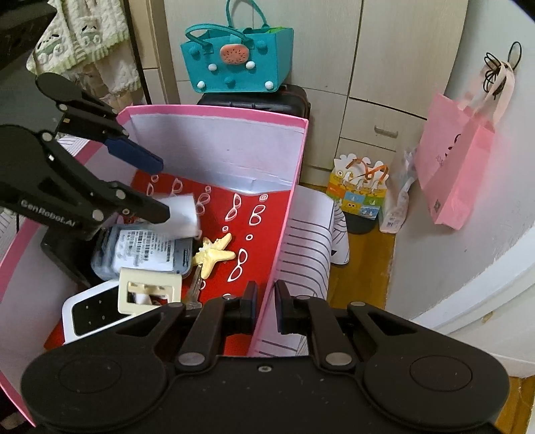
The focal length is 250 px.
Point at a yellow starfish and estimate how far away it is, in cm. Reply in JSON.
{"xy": [210, 253], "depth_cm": 22.2}
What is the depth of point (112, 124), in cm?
16.5
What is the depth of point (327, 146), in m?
1.027
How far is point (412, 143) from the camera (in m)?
0.860
